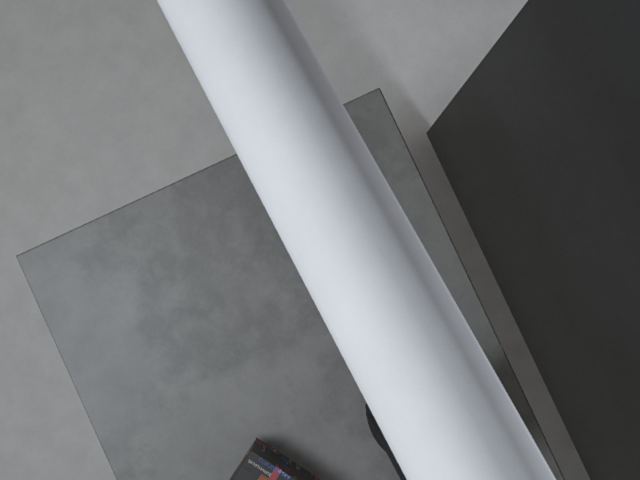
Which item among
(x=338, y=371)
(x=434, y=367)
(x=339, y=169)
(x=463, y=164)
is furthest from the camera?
(x=463, y=164)

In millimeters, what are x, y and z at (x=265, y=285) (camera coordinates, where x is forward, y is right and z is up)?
(990, -70, -59)

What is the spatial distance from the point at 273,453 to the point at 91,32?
1.310m

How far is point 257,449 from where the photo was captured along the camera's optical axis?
0.931 meters

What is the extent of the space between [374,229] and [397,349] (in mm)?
71

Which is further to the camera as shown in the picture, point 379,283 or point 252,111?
point 252,111

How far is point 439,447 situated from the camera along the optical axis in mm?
421

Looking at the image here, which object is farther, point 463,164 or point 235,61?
point 463,164

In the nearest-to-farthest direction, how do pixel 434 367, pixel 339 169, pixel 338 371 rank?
pixel 434 367 → pixel 339 169 → pixel 338 371

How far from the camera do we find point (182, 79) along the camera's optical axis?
1.881 meters

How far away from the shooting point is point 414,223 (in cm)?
99.3

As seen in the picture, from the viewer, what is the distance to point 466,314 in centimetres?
98.8

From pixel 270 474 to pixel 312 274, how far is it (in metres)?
0.521

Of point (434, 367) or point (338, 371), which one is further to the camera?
point (338, 371)

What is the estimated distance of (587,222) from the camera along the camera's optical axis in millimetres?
1093

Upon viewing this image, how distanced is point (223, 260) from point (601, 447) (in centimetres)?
101.8

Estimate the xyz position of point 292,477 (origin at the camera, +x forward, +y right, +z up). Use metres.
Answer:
(0.912, -0.033, -0.282)

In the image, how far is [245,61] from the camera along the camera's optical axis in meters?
0.477

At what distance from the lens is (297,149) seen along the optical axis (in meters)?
0.462

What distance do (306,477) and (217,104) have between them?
1.943 ft

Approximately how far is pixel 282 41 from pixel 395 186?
528 millimetres

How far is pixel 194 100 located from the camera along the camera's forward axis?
6.166ft

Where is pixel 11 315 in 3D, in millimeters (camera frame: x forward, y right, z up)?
(1861, -747, -183)
